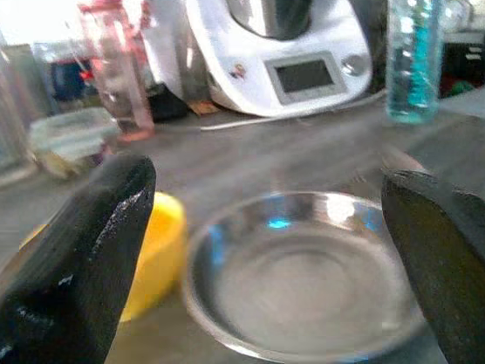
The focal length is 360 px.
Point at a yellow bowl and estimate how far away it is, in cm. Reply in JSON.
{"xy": [161, 257], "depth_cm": 22.9}
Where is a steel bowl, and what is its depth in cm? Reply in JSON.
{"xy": [296, 278], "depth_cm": 25.6}
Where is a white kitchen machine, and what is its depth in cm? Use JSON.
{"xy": [274, 23], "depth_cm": 60.5}
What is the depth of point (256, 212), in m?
0.302
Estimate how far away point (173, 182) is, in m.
0.431
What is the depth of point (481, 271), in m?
0.064
